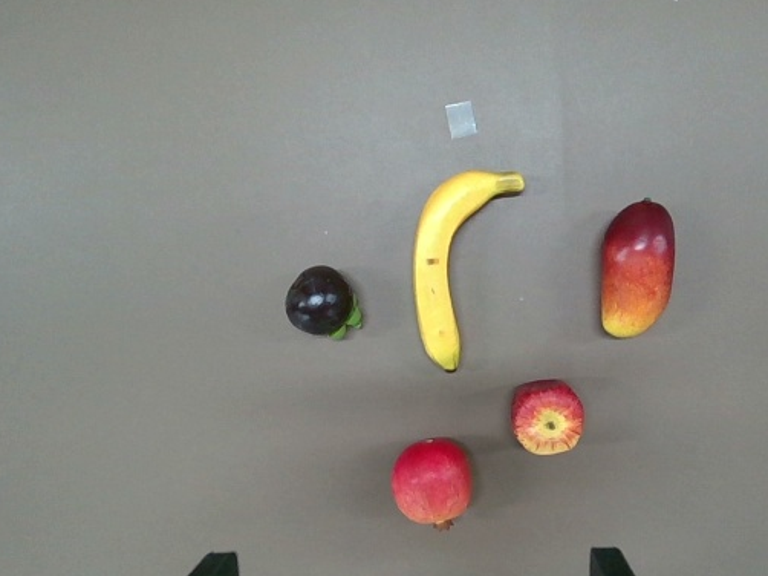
If the round red pomegranate started tipping sideways toward the apple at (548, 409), which side of the round red pomegranate, left or right as the camera sees it, would need a brace?
(A) right
(B) left
Answer: (A)
Which side of the apple, right or left, should a spoon go if it must sit between the apple and the round red pomegranate in the picture?
(A) left
(B) right
Answer: (A)
